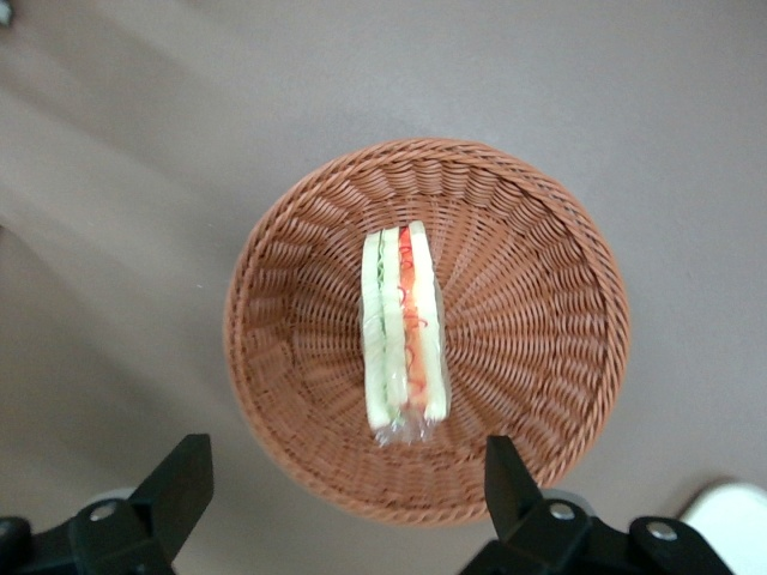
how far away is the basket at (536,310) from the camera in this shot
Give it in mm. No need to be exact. 366
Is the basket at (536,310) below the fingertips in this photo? no
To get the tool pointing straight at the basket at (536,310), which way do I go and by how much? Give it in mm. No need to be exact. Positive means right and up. 131, 5
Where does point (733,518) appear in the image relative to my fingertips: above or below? below
